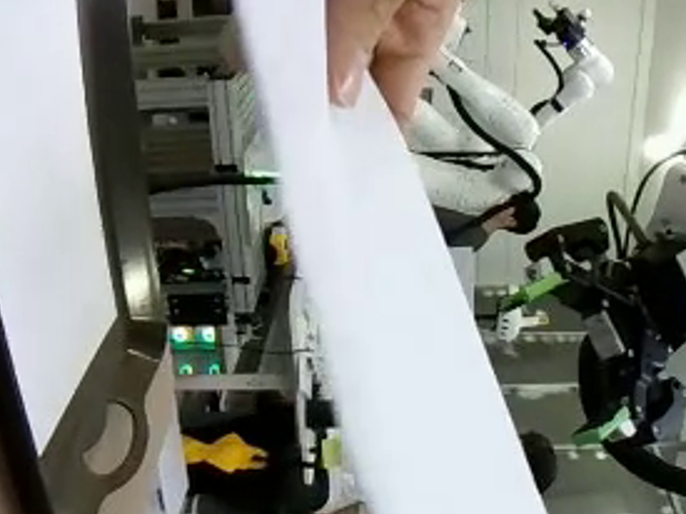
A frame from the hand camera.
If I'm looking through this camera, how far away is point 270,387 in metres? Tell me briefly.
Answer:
Maybe 2.48 m.
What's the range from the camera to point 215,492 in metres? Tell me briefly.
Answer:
Roughly 2.56 m from the viewpoint.
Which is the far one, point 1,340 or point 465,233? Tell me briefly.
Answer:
That's point 465,233.
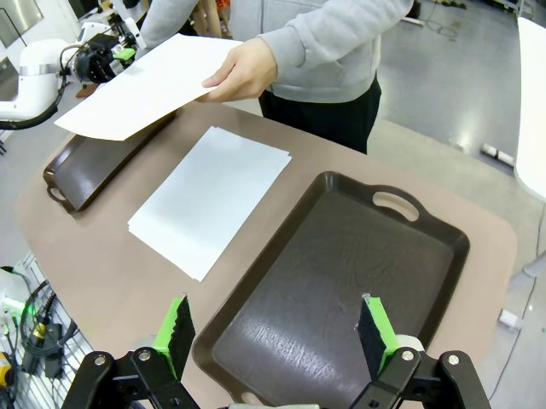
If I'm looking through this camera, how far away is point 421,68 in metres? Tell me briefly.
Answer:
Maybe 2.07 m.
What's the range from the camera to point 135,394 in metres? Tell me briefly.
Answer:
Roughly 0.09 m from the viewpoint.
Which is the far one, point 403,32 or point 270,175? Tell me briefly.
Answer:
That's point 403,32.
